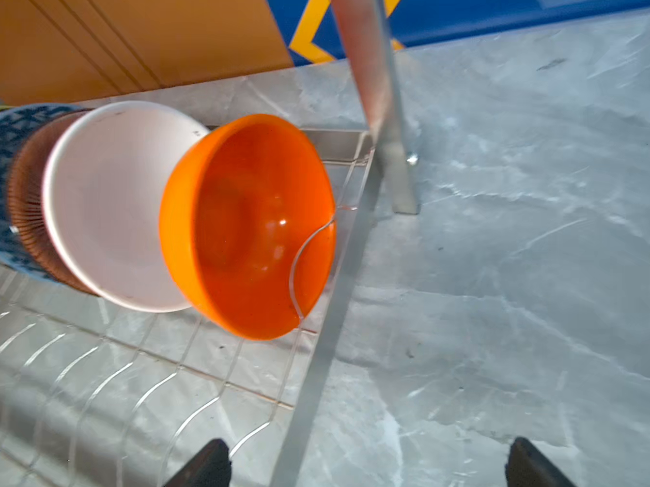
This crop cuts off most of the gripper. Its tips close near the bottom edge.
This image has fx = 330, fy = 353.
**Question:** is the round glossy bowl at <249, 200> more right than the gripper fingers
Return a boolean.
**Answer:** False

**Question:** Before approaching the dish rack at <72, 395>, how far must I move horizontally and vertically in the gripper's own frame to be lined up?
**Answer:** You'd move 24.9 cm left and 12.1 cm down.

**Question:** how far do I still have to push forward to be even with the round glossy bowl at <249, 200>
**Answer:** Around 14.5 cm forward.

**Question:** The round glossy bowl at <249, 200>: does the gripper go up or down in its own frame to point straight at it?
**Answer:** Go up.

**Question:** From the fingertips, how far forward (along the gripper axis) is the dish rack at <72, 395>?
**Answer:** Looks like 13.6 cm.

